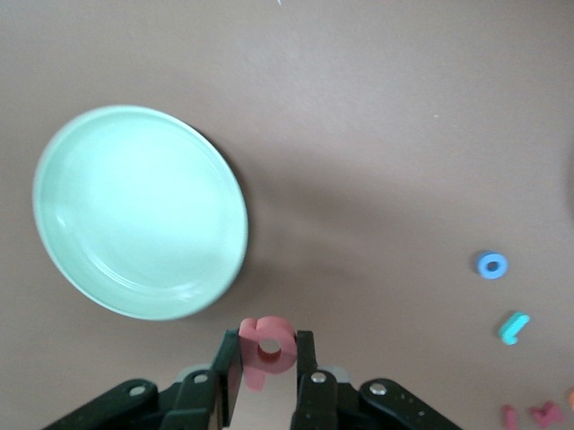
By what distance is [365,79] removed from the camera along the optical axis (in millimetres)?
289

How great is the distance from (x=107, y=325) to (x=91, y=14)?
0.994 ft

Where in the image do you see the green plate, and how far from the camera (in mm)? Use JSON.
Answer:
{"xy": [134, 210], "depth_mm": 332}

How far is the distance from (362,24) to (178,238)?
24.9 cm

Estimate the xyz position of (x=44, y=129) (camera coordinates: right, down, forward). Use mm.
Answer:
(-231, -84, 324)

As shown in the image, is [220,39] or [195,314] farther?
[195,314]

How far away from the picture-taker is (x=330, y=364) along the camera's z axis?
1.194 feet

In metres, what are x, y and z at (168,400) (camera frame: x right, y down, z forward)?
(-0.040, 0.059, 0.112)

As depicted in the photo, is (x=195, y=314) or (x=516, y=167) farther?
(x=195, y=314)

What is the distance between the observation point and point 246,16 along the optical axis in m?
0.28

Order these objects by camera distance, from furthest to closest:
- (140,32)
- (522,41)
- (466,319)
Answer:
1. (466,319)
2. (140,32)
3. (522,41)

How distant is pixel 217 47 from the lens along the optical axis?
0.29m

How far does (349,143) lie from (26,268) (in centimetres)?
35.7

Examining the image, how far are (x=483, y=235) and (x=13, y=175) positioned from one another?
0.45 m

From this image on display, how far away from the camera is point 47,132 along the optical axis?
0.32 m

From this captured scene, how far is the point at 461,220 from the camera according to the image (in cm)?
31.4

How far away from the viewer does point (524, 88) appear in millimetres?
281

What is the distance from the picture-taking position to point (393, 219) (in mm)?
319
